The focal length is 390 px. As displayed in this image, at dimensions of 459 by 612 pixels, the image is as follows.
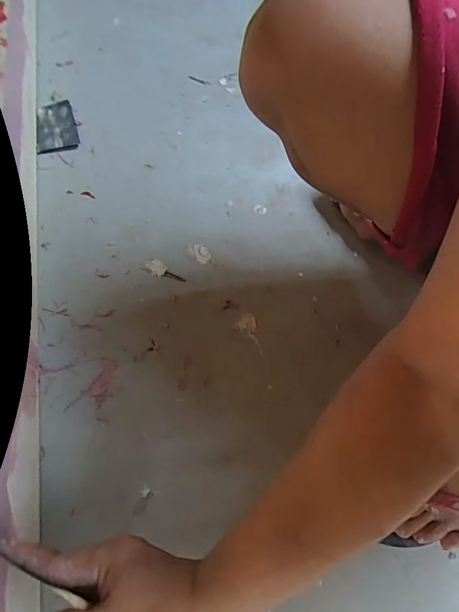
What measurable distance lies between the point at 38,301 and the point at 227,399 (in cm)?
26.7

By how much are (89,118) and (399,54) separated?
55.0 cm

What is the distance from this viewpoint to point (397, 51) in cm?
25.2

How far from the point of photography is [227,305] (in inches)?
20.23

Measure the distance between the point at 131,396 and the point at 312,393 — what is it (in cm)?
21.0

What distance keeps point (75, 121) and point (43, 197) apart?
16.1 cm

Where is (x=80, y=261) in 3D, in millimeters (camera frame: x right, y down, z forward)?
(-204, -60, 533)

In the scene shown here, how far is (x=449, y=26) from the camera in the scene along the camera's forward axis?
256 millimetres

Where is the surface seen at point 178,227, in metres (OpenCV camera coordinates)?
(-0.074, -0.113, 0.568)

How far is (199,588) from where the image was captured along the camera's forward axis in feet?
0.793

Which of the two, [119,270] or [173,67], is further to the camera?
[173,67]

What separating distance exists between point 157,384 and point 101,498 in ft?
0.421

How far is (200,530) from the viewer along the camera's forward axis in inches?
14.92

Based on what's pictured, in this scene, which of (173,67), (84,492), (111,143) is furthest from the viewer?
(173,67)

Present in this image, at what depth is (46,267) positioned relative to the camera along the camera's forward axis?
1.708ft

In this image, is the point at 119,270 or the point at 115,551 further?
the point at 119,270

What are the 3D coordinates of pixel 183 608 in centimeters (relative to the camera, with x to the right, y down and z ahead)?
(-2.8, 18.1, 23.4)

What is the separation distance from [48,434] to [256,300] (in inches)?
11.39

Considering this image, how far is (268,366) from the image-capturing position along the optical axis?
1.570 feet

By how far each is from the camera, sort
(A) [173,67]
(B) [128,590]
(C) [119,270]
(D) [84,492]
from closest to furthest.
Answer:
(B) [128,590], (D) [84,492], (C) [119,270], (A) [173,67]

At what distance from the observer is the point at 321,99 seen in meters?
0.268

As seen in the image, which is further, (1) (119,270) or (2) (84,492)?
(1) (119,270)

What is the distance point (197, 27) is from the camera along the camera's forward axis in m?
0.784
